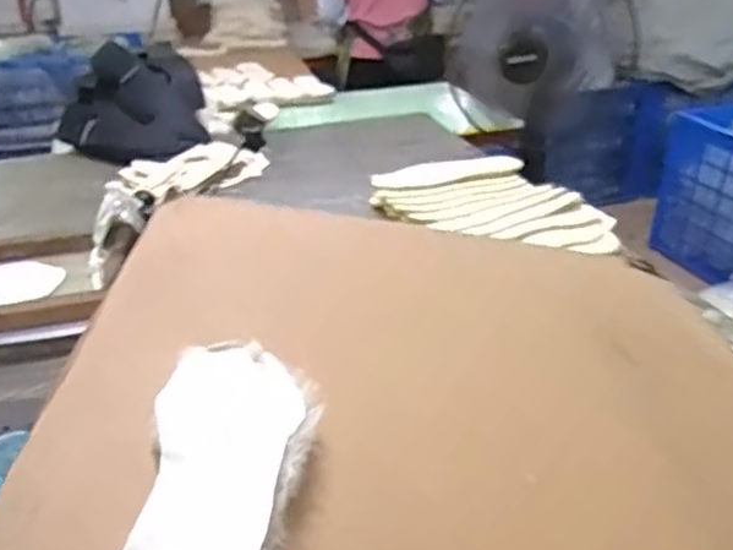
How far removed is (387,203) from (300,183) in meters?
0.28

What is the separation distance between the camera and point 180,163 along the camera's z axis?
63.53 inches

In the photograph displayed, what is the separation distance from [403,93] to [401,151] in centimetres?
99.8

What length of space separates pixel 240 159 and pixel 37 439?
4.149 feet

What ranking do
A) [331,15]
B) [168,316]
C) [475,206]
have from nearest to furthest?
[168,316], [475,206], [331,15]

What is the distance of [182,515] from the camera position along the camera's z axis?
35.8 centimetres

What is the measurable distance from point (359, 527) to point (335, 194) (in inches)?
48.33

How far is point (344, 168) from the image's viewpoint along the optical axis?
1.69 metres

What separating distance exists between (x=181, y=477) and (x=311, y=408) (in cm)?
9.7

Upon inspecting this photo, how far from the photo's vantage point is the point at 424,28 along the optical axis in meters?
2.58

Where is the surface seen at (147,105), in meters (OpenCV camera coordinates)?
(-0.486, -0.366, 1.671)

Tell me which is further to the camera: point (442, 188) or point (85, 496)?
point (442, 188)

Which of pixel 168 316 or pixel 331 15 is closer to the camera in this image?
pixel 168 316

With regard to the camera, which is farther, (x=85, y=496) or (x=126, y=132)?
(x=126, y=132)

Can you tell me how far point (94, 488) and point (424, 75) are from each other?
97.33 inches

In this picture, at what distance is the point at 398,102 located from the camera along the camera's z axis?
8.588ft

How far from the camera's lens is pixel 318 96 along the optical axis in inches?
92.57

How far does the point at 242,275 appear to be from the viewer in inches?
26.62

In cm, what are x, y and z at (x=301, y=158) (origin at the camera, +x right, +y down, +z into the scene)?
(-15.3, -25.2, 171.3)

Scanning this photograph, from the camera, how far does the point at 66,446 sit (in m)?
0.41

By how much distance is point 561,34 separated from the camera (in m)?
1.76

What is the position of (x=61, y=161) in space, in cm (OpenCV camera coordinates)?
(-69.5, -25.7, 169.4)

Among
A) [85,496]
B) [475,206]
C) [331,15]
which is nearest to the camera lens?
[85,496]
